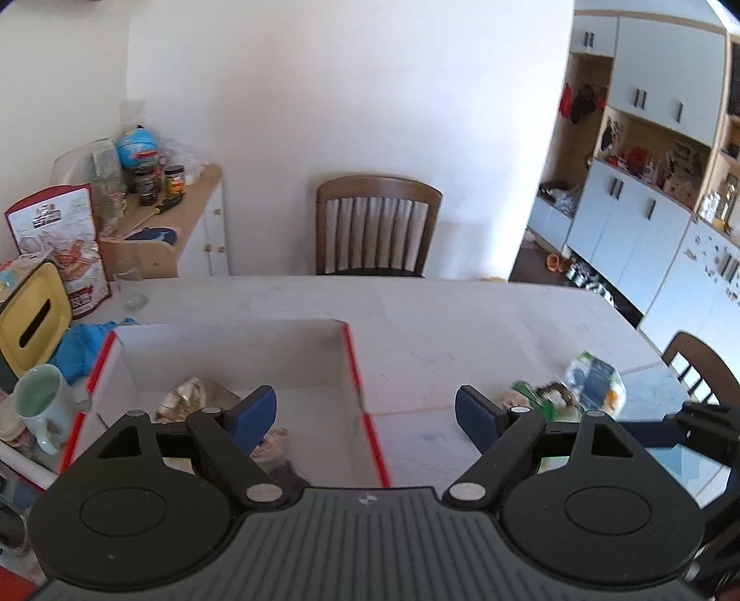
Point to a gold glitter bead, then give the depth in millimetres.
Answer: The camera can't see the gold glitter bead from here.
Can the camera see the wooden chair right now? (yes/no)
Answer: Yes
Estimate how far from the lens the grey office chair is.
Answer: I can't spot any grey office chair.
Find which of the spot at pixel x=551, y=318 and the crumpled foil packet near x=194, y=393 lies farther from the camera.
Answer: The spot at pixel x=551, y=318
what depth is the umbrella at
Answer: I don't see the umbrella anywhere in the frame.
